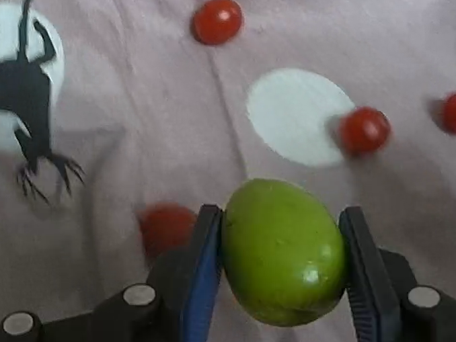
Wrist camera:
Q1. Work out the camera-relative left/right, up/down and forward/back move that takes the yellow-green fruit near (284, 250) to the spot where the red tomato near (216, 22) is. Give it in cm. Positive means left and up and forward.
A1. (4.3, 9.0, 15.8)

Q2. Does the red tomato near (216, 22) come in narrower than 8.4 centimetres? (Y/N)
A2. Y

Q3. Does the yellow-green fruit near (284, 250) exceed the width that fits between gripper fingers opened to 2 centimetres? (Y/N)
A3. Y

